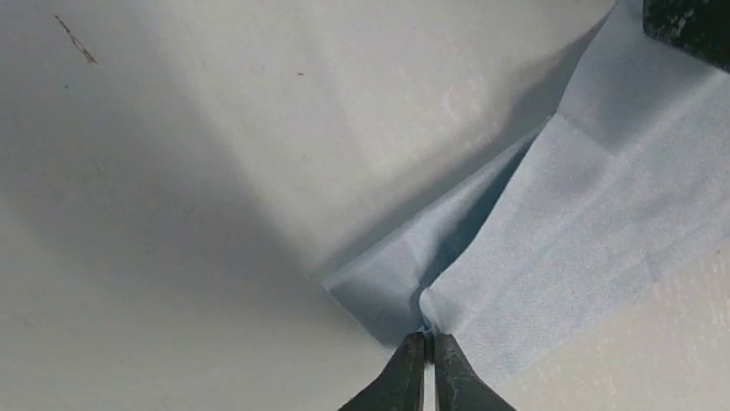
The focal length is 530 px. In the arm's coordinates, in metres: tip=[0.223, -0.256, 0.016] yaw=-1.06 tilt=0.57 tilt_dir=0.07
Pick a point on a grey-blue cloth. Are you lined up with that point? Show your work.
Grey-blue cloth: at (651, 164)
Where the gripper would land: (424, 329)
Error right in the picture ≈ 0.070 m
Error up in the picture ≈ 0.045 m
Picture right, in the arm's axes = (cos(yaw), sin(yaw)) = (cos(-1.06), sin(-1.06)) = (0.489, -0.872)
Picture up, in the arm's axes = (-sin(yaw), cos(yaw)) = (0.872, 0.489)
Move = error right × picture right + error up × picture up = 0.070 × (0.489, -0.872) + 0.045 × (0.872, 0.489) = (0.073, -0.039) m
Goal = tip + move = (0.223, -0.256) + (0.073, -0.039) = (0.296, -0.295) m
Distance to move = √(0.073² + (-0.039)²) = 0.083 m
Lined up (within 0.02 m)? 0.083 ≥ 0.02, so no
